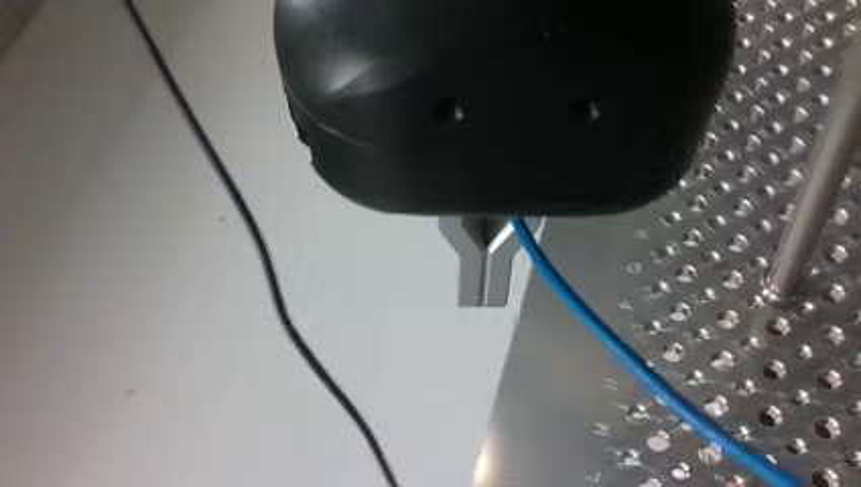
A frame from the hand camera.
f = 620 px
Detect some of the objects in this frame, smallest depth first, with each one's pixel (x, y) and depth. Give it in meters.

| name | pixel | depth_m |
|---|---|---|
| metal rod | [837, 143] | 0.187 |
| perforated metal plate | [681, 276] | 0.295 |

